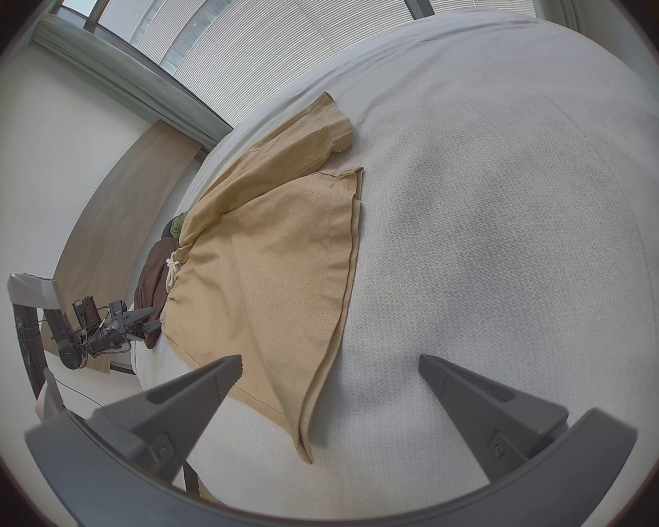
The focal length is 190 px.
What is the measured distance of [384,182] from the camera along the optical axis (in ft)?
0.484

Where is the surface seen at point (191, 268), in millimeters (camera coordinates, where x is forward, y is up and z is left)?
(318, -11, 267)

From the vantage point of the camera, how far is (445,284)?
9.7cm

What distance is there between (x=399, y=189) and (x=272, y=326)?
0.487 feet

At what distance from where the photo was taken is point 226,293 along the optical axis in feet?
0.724

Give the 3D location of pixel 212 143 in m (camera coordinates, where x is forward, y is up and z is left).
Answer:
(1.087, 0.859, 0.841)

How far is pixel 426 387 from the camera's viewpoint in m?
0.083

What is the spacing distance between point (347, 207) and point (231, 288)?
0.555 feet

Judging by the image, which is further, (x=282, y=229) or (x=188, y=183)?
(x=188, y=183)

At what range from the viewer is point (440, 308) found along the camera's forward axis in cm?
9.4

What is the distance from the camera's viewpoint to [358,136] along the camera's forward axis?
7.58 inches

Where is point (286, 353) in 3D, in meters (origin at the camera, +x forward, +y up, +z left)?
(0.130, -0.065, 0.031)

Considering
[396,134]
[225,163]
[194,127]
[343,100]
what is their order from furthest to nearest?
[194,127]
[225,163]
[343,100]
[396,134]

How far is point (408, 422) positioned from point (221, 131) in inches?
62.50

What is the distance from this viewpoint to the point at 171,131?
35.26 inches

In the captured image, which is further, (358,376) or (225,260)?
(225,260)

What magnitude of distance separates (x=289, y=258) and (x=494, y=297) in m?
0.155

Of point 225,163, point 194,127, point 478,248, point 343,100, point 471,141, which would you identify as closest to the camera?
point 478,248

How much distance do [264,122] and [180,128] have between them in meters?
1.023

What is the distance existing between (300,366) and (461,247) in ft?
0.412

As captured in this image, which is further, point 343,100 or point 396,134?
point 343,100

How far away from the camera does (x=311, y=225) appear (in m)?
0.162

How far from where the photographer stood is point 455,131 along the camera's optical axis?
12.2 centimetres
